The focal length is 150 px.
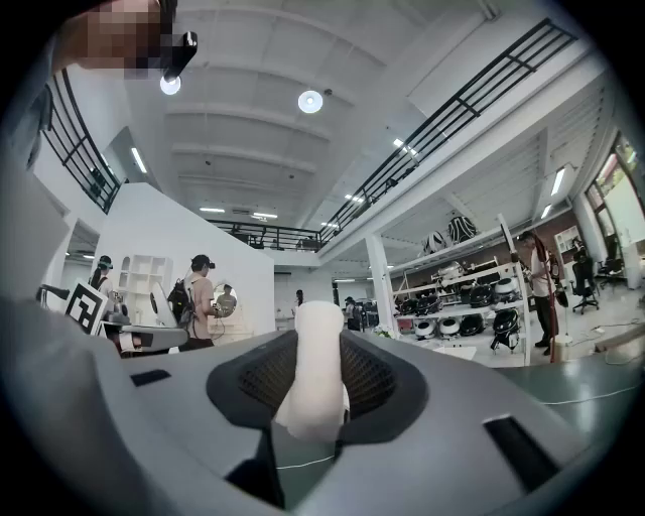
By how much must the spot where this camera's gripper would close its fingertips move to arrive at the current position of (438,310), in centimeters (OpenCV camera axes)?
(174.8, 75.6, 176.7)

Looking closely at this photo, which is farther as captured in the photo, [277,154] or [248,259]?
[277,154]

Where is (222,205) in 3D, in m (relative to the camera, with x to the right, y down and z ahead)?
(-5.101, -2.644, 6.790)

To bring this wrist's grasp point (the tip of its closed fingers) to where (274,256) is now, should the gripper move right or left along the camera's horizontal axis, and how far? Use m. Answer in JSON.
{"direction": "left", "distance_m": 1.427}

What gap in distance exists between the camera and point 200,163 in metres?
4.430

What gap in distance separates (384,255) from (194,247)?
11.741ft

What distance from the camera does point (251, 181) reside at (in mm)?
5814

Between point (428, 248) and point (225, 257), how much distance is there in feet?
11.250

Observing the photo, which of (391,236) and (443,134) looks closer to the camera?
(443,134)

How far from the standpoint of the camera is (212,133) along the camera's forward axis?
3610 millimetres

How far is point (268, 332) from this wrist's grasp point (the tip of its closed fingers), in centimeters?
287.9

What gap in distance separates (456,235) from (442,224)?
2082mm

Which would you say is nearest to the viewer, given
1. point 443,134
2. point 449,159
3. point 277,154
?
point 449,159

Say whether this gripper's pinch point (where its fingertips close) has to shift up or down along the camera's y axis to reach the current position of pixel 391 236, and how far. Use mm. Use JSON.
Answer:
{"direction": "up", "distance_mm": 582}

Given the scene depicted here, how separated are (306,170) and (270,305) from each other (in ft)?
17.287

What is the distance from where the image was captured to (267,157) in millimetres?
4883

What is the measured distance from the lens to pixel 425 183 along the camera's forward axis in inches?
72.18

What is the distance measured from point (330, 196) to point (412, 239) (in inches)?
178.12

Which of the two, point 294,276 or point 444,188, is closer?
point 444,188

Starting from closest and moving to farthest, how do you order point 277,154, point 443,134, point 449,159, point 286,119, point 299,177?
1. point 449,159
2. point 443,134
3. point 286,119
4. point 277,154
5. point 299,177

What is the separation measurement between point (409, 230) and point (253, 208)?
7.255 meters

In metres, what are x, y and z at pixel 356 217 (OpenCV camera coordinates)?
(0.900, -1.035, 3.870)

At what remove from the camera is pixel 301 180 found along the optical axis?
20.279 feet

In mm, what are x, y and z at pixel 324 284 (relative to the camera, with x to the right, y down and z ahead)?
(87, 1149, 6158)

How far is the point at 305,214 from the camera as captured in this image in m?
6.880

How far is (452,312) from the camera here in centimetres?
158.0

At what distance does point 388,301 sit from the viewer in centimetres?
253.1
